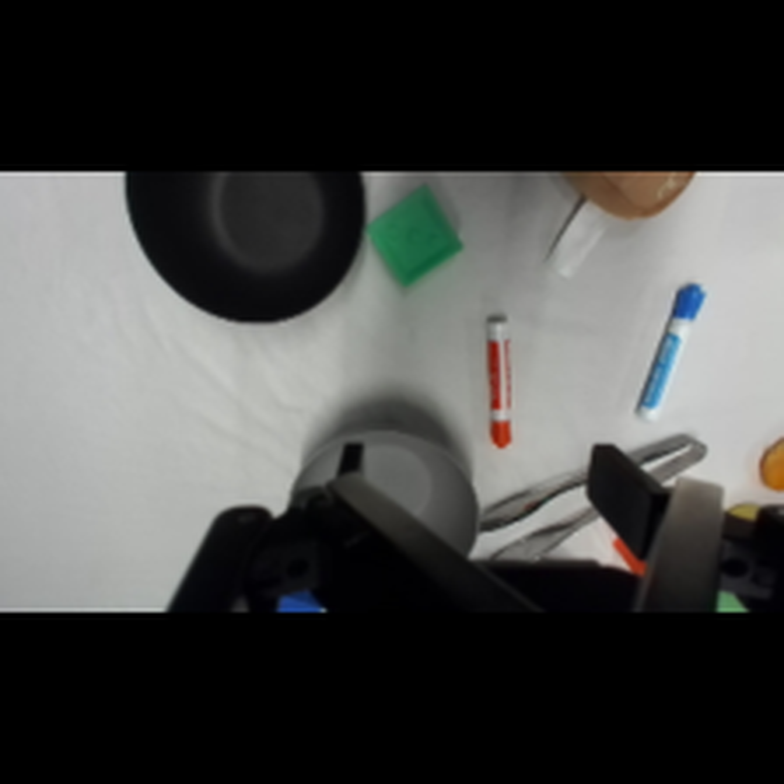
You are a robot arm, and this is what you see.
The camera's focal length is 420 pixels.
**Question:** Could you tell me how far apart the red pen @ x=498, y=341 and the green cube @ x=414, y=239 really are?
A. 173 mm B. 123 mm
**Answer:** B

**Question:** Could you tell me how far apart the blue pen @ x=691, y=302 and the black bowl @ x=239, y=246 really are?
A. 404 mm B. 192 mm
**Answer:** A

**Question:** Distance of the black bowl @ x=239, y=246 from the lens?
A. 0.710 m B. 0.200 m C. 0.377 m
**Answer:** C

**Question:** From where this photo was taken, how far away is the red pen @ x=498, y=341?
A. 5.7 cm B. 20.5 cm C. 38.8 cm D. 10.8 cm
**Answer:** C

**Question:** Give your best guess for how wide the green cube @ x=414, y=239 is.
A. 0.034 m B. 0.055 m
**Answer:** B

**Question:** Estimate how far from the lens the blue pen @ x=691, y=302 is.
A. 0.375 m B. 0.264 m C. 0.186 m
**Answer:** A

